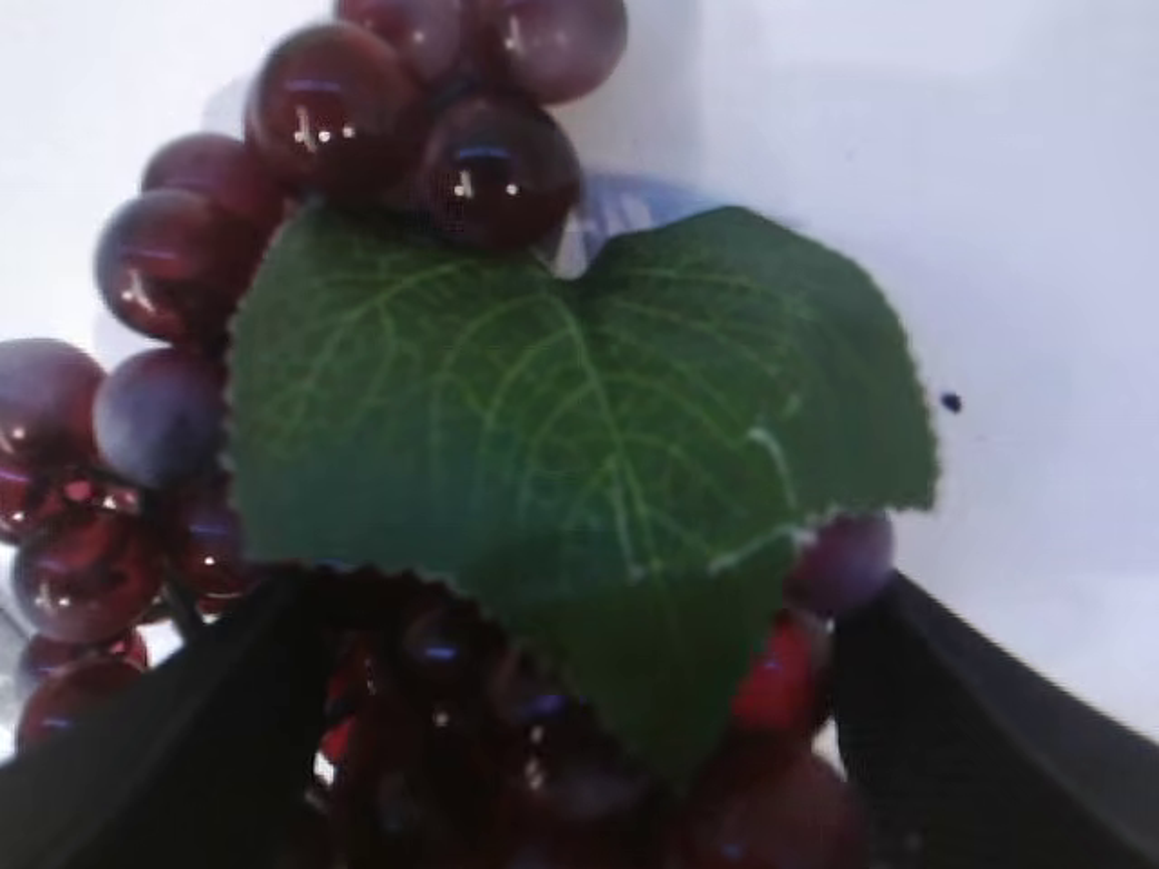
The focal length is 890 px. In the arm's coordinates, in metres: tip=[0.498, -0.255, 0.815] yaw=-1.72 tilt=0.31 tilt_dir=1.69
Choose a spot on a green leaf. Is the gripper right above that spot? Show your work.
Green leaf: at (580, 453)
Where the gripper would land: (574, 586)
Error right in the image ≈ 0.008 m
Error up in the image ≈ 0.039 m
Image right, in the arm's axes = (cos(yaw), sin(yaw)) = (cos(-1.72), sin(-1.72)) = (-0.149, -0.989)
Image up, in the arm's axes = (-sin(yaw), cos(yaw)) = (0.989, -0.149)
Move = error right × image right + error up × image up = 0.008 × (-0.149, -0.989) + 0.039 × (0.989, -0.149) = (0.037, -0.014) m
New position = tip + move = (0.498, -0.255) + (0.037, -0.014) = (0.535, -0.269) m
Length of the move = √(0.037² + (-0.014)²) = 0.040 m
Lined up (within 0.02 m)? 0.040 ≥ 0.02, so no
